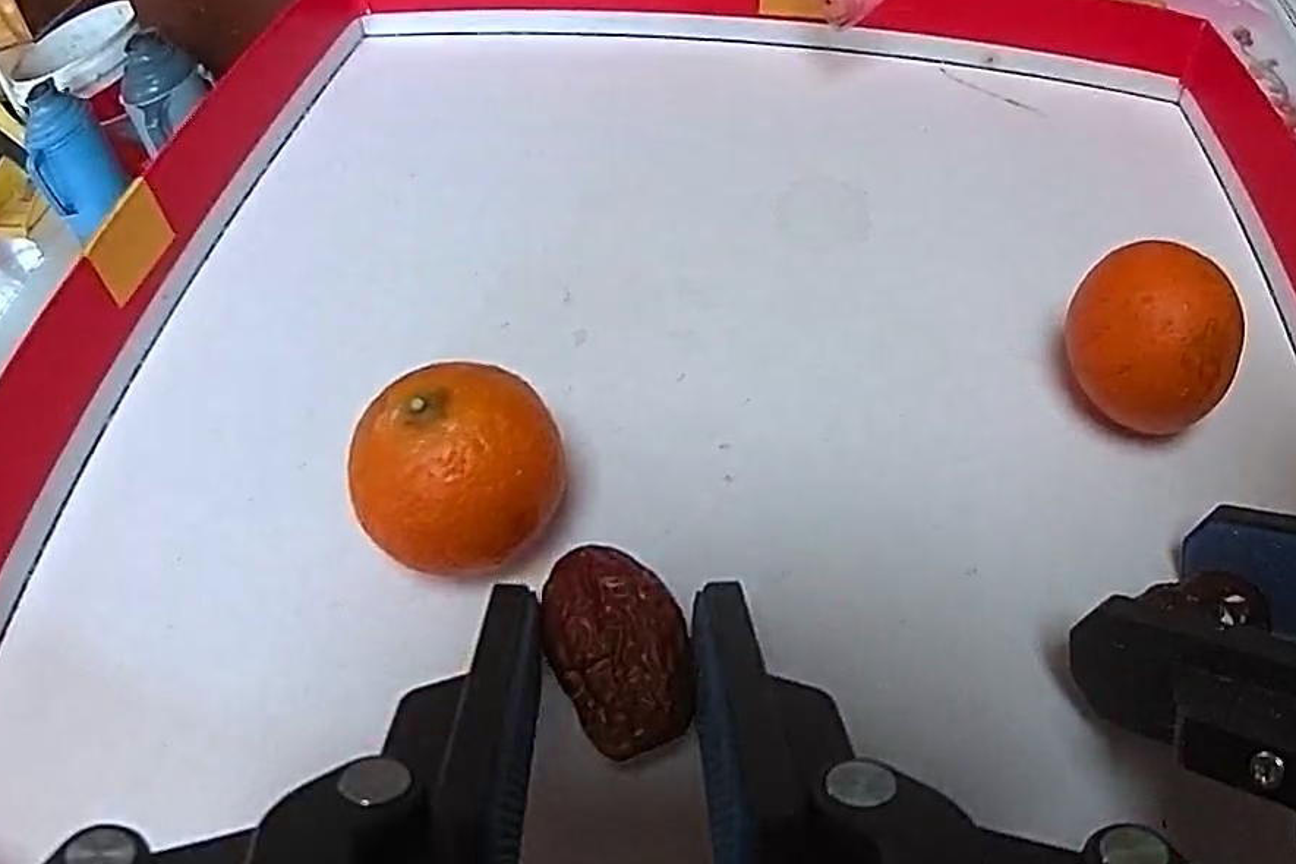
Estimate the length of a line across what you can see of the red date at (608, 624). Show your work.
Physical size ≈ 3.0 cm
Endpoints: (572, 551), (669, 745)
Size in the image = √((669 − 572)² + (745 − 551)²) = 217 px
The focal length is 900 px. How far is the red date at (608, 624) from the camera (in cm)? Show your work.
Depth = focal length × physical size ÷ size in the image = 900 × 3.0 ÷ 217 = 12.4 cm
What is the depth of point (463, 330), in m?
0.175
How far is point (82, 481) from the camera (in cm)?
15.9
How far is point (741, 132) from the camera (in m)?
0.214
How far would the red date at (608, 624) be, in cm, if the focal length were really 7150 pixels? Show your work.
Depth = focal length × physical size ÷ size in the image = 7150 × 3.0 ÷ 217 = 98.8 cm
